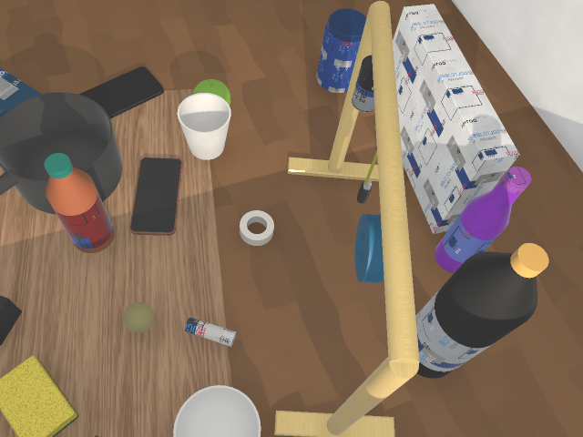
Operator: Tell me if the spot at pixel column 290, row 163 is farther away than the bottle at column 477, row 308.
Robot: yes
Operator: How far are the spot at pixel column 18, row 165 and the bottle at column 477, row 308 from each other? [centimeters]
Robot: about 72.6 cm
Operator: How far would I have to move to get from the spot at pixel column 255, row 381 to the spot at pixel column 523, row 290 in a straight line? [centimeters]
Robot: about 37.8 cm
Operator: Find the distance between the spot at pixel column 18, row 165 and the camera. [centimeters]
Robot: about 84.3 cm
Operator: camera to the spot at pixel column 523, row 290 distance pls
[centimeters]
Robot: about 51.9 cm
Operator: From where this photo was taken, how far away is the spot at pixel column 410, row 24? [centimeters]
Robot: about 81.4 cm
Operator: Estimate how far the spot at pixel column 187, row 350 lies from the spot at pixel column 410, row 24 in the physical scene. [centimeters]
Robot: about 59.6 cm
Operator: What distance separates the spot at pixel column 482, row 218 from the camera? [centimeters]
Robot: about 70.6 cm
